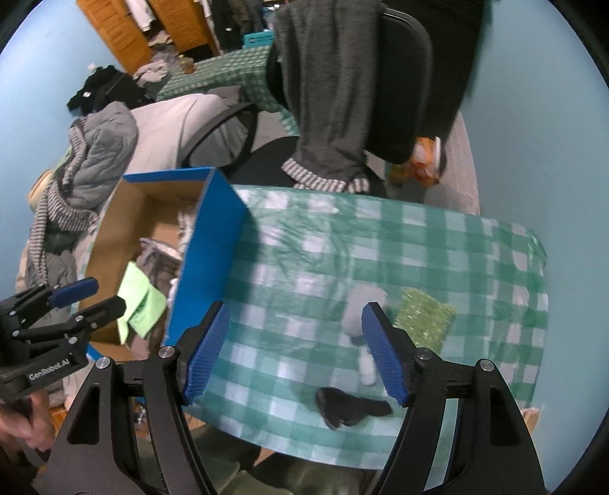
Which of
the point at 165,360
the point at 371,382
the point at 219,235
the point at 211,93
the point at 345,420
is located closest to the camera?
the point at 165,360

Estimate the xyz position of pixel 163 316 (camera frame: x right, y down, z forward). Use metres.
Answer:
(-0.203, 0.107, 0.310)

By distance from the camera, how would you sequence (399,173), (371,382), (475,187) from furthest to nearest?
1. (399,173)
2. (475,187)
3. (371,382)

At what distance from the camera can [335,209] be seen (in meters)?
0.33

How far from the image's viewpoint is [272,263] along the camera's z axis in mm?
328

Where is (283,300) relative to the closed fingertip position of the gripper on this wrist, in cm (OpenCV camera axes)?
(-1.6, 3.5, 17.8)

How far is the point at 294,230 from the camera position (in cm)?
33.8

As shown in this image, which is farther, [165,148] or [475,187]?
[165,148]

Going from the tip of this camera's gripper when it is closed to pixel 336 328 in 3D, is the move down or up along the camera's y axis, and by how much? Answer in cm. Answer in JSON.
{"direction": "down", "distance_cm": 6.6}

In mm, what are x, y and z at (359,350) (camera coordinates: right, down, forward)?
(81, 130, 266)

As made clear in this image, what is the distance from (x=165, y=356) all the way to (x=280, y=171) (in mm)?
639

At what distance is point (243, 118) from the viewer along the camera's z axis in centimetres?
137.4

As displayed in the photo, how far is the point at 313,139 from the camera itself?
1.975ft

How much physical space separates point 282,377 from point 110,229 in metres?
0.37

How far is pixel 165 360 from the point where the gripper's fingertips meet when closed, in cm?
7.7

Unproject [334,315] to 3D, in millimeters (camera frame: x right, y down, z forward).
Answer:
(50, 86, 288)

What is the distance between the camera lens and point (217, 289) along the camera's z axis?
1.014 ft

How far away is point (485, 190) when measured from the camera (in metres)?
0.52

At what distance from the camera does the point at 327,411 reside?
21.8 centimetres

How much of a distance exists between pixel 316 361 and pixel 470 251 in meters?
0.27

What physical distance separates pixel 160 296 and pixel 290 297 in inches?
7.71

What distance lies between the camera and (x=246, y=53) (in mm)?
1254

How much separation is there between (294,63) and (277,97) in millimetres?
138

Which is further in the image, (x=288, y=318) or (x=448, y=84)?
(x=448, y=84)

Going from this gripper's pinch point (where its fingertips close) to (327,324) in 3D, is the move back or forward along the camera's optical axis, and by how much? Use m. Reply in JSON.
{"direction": "forward", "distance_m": 0.157}

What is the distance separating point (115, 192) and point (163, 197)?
0.10 meters

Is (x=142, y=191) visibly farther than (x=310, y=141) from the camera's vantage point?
No
